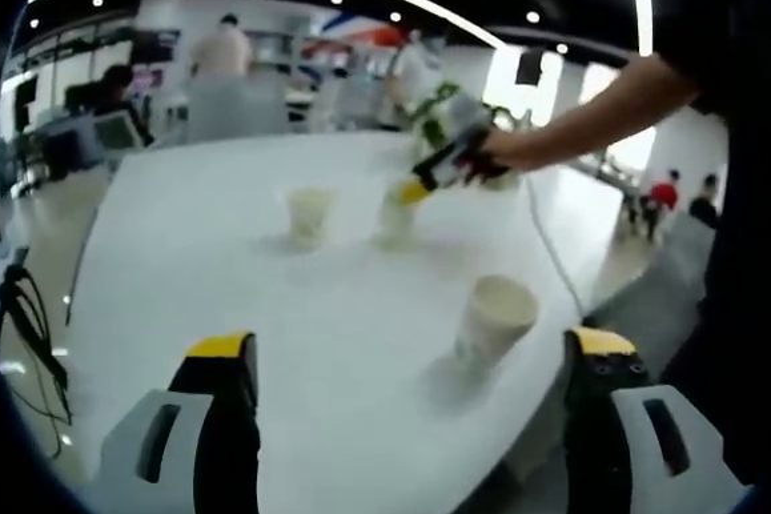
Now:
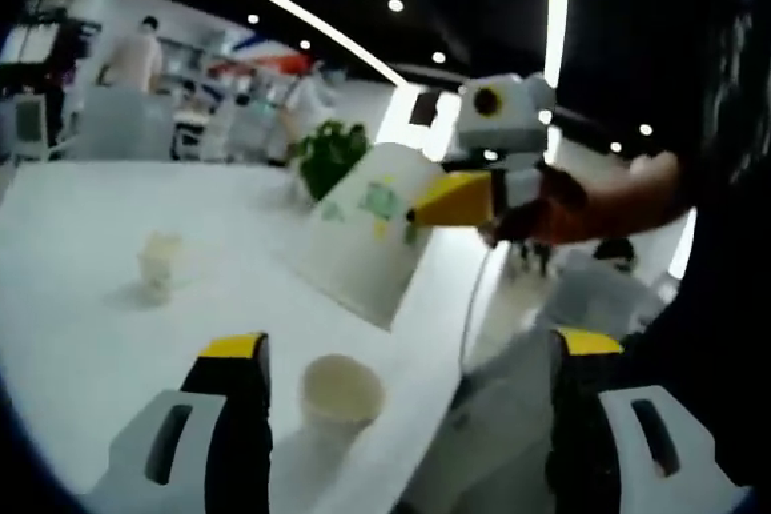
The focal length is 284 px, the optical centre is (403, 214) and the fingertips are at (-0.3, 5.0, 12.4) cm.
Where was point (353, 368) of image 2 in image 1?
[508, 283]
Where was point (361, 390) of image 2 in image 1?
[519, 300]
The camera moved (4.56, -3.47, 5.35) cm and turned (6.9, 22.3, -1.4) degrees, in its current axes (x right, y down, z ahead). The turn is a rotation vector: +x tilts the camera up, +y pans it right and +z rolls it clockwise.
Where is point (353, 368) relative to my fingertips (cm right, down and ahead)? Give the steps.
Match in image 1: (508, 283)
Lens distortion: too large to triangulate
Depth by eye ≈ 22.8 cm
Right of the camera ≈ -4.5 cm
Down from the camera ≈ 13.9 cm
From the fingertips = (right, down, depth) − fingertips = (-4.5, 13.9, 22.8) − (-0.3, 5.0, 12.4) = (-4.2, 8.9, 10.4) cm
Between the fingers? no
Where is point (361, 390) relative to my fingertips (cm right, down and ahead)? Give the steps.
Match in image 1: (519, 300)
Lens distortion: too large to triangulate
Depth by eye ≈ 21.0 cm
Right of the camera ≈ -3.6 cm
Down from the camera ≈ 15.3 cm
From the fingertips = (right, down, depth) − fingertips = (-3.6, 15.3, 21.0) − (-0.3, 5.0, 12.4) = (-3.3, 10.3, 8.6) cm
Between the fingers? no
